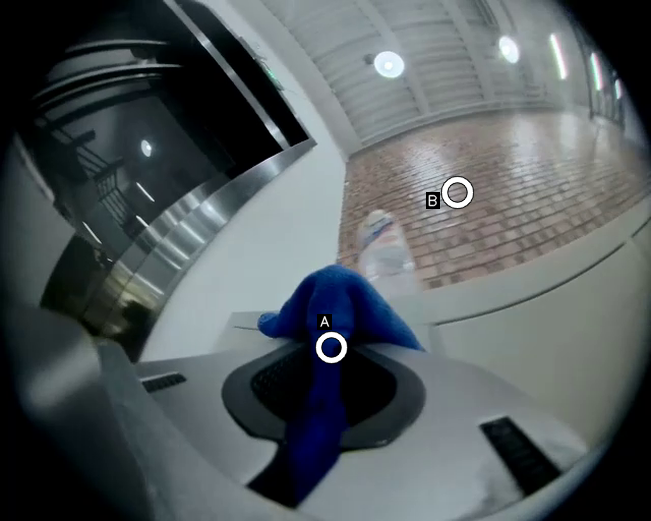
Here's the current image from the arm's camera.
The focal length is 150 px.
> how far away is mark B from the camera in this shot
70.0cm
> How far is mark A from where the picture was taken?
8.7cm
